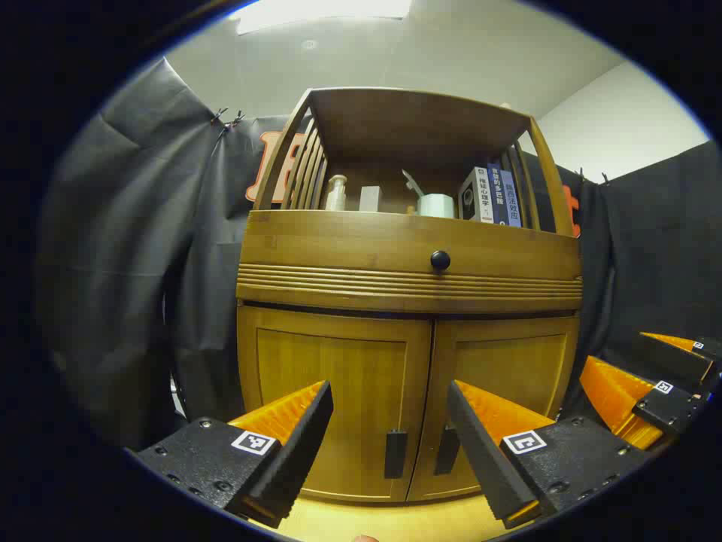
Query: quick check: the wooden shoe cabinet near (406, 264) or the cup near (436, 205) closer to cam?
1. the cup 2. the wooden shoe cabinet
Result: 2. the wooden shoe cabinet
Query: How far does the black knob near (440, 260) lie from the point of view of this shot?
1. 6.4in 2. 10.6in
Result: 2. 10.6in
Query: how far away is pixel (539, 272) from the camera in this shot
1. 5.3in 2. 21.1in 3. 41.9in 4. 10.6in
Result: 4. 10.6in
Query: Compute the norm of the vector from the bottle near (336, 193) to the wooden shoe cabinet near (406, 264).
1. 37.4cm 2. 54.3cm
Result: 1. 37.4cm
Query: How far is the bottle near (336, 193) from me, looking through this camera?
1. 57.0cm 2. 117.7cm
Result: 1. 57.0cm
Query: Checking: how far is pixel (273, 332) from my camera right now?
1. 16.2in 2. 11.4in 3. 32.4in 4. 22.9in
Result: 2. 11.4in
